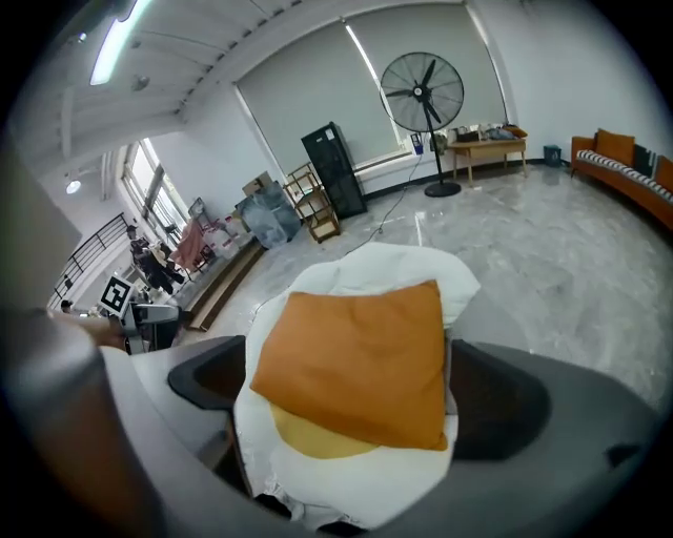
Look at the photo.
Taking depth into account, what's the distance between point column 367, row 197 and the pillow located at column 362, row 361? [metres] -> 2.21 meters
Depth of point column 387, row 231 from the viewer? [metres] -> 1.34 meters
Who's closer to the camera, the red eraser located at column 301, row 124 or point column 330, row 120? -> not in view
